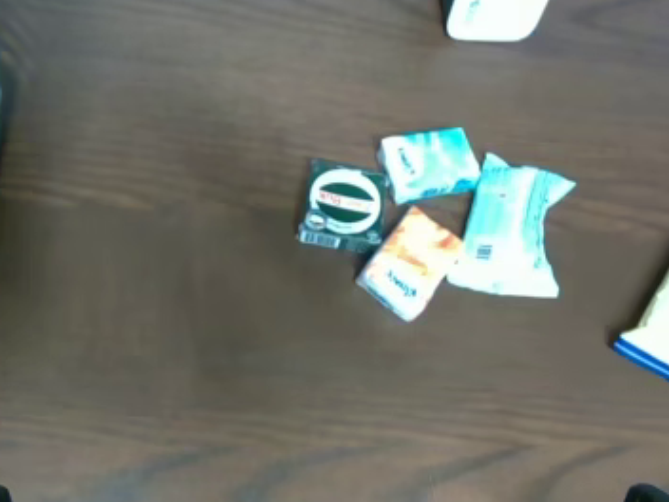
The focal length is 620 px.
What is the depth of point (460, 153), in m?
0.501
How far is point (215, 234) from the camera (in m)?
0.481
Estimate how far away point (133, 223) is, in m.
0.475
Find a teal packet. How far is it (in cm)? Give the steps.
Position in the image: (430, 162)
Opposite edges: (387, 172), (473, 156)
Apparent size = √((473 - 387)² + (172 - 156)²) = 87 px
True size ≈ 7.3 cm
Distance from the camera = focal length · true size / apparent size = 620 · 7.3 / 87 = 52.0 cm
